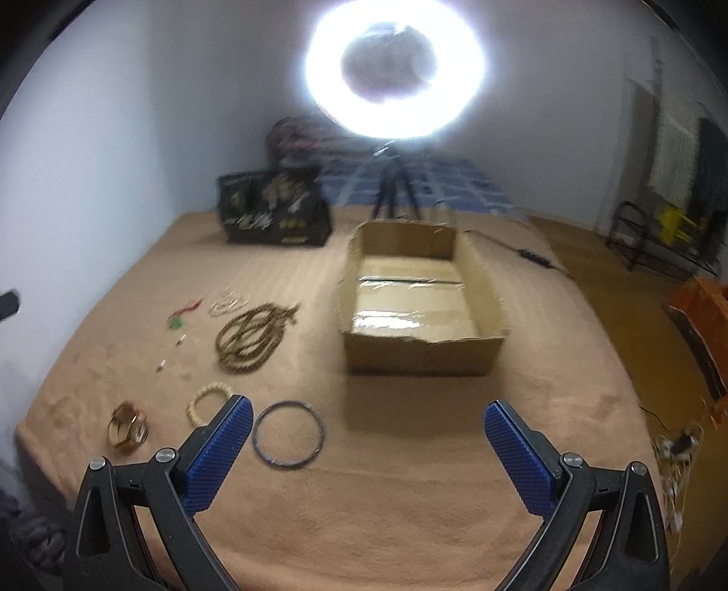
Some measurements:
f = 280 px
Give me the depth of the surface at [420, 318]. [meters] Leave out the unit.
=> 0.355
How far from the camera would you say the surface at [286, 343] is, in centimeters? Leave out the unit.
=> 32.8
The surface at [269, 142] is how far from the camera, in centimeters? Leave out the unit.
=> 105.8
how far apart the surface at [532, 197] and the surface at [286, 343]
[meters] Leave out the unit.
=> 1.927
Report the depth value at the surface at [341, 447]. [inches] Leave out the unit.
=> 9.2
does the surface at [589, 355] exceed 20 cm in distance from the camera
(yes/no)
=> Yes.
